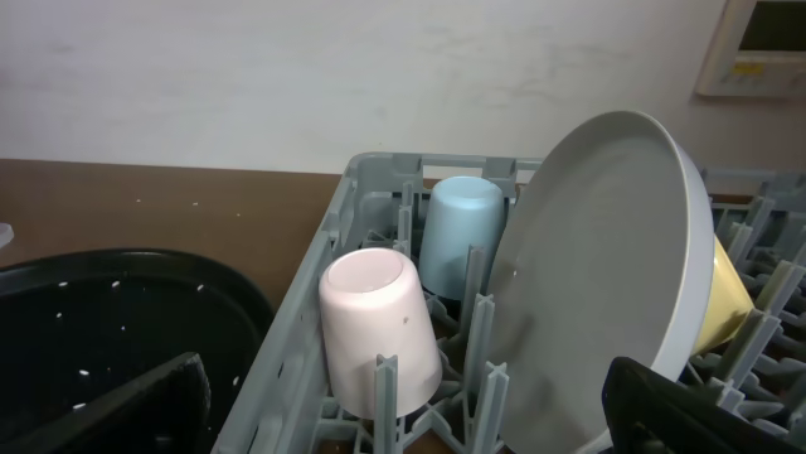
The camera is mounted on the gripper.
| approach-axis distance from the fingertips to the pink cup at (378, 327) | 0.11 meters |
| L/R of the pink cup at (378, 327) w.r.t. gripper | left |
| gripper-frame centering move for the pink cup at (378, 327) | left 0.01 meters / down 0.07 meters |
